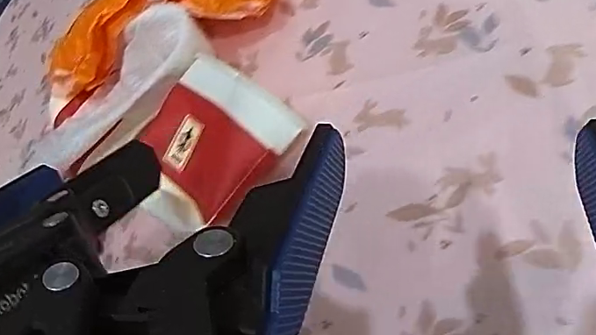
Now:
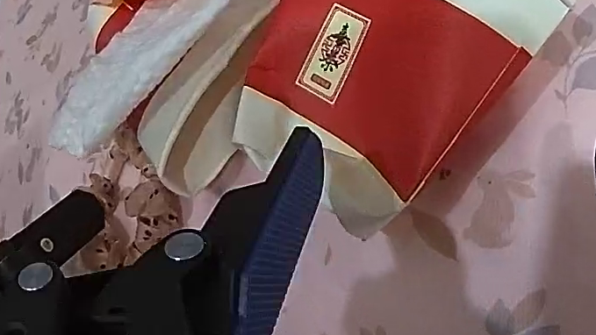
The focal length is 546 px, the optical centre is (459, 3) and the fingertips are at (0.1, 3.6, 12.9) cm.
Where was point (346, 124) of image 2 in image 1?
[187, 185]
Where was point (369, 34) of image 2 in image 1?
[202, 134]
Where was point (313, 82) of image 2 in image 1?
[173, 159]
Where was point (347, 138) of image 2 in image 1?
[188, 194]
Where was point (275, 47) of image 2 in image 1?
[155, 136]
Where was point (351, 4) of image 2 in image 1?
[195, 116]
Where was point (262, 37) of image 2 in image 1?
[149, 129]
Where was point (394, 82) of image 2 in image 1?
[209, 162]
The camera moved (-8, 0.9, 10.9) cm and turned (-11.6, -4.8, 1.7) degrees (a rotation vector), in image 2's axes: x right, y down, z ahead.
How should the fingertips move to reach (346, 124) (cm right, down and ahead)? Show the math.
In image 1: (187, 185)
Lens distortion: too large to triangulate
Depth by eye ≈ 14.1 cm
Right of the camera = (x − centre x) × depth / focal length = (346 − 459) × 14.1 / 546 = -2.9 cm
Down from the camera = (y − centre y) × depth / focal length = (124 − 3) × 14.1 / 546 = 3.1 cm
From the fingertips = (right, down, depth) − fingertips = (-2.9, 3.1, 14.1) − (0.1, 3.6, 12.9) = (-3.0, -0.5, 1.2) cm
Would the fingertips close on that exact spot? maybe
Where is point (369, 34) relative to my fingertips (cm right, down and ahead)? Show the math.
In image 1: (202, 134)
Lens distortion: too large to triangulate
Depth by eye ≈ 14.5 cm
Right of the camera = (x − centre x) × depth / focal length = (369 − 459) × 14.5 / 546 = -2.4 cm
Down from the camera = (y − centre y) × depth / focal length = (34 − 3) × 14.5 / 546 = 0.8 cm
From the fingertips = (right, down, depth) − fingertips = (-2.4, 0.8, 14.5) − (0.1, 3.6, 12.9) = (-2.5, -2.8, 1.6) cm
Would the fingertips close on that exact spot? no
